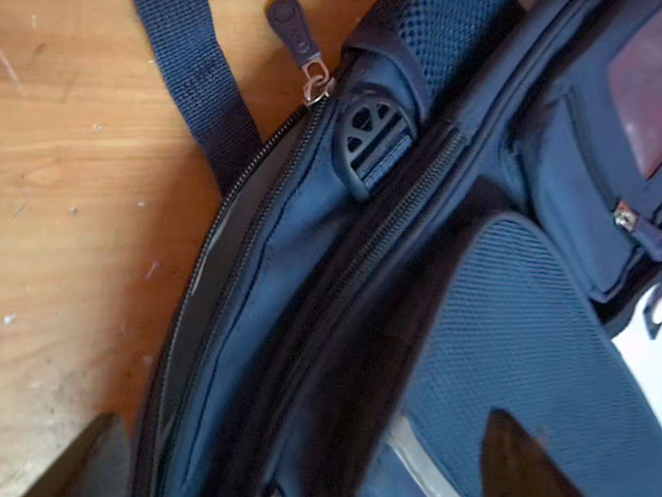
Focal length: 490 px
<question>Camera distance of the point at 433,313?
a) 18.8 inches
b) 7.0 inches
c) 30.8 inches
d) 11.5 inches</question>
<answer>b</answer>
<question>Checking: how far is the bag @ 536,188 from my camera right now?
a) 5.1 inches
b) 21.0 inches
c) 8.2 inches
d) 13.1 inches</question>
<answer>c</answer>
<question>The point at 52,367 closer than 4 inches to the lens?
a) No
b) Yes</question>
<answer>a</answer>
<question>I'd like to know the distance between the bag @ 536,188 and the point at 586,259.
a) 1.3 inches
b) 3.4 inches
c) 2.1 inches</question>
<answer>c</answer>
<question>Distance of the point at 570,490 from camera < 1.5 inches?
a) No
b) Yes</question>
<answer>a</answer>
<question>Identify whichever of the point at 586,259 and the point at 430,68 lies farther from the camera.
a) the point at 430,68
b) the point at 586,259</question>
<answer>b</answer>
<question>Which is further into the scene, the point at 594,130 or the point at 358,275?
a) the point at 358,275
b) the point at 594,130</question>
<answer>b</answer>
